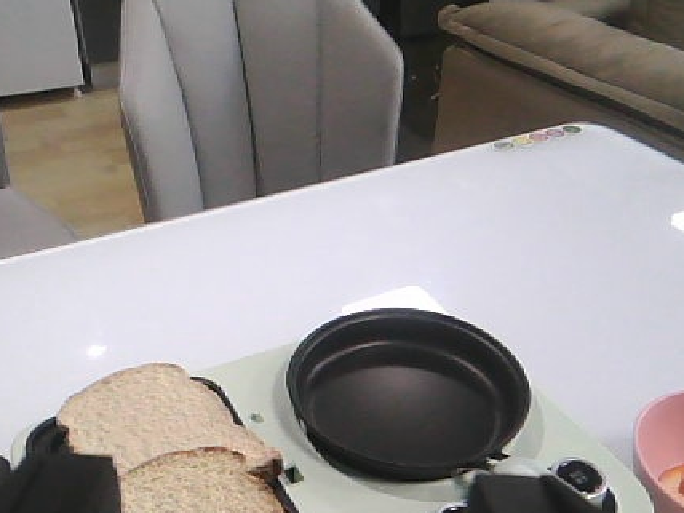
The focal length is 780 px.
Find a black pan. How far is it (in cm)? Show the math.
Pixel: (403, 393)
Opposite edges: (287, 386), (530, 402)
Apparent span = sqrt((530 - 287)^2 + (402 - 386)^2) = 244 px
Actual span ≈ 16.2 cm
Distance from the camera = focal length * actual span / apparent span = 780 * 16.2 / 244 = 51.8 cm
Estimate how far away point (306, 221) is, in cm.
87.0
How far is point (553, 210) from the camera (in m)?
0.89
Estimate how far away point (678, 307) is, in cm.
73.8
